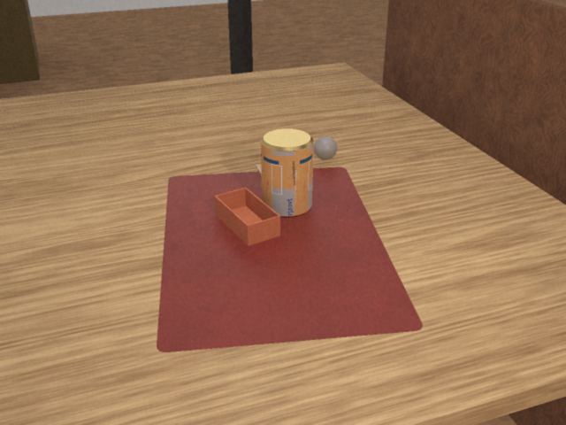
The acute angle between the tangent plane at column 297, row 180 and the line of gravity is 0 deg.
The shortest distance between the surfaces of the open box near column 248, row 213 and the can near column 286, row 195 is 13 mm.
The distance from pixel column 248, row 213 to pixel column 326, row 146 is 218 mm.
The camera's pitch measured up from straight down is 61 deg.
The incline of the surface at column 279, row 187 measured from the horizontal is 90 deg.
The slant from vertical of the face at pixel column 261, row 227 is 0 deg.
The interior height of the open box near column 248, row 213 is 29 mm.
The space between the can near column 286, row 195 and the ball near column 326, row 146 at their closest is 126 mm.
